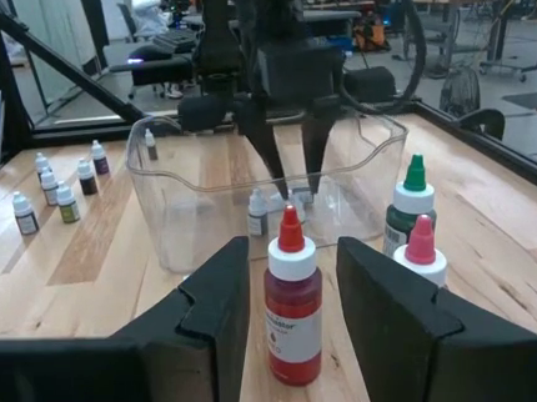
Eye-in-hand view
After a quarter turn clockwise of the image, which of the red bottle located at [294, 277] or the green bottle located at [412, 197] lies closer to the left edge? the red bottle
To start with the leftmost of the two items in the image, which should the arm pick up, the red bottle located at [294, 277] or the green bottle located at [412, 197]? the red bottle
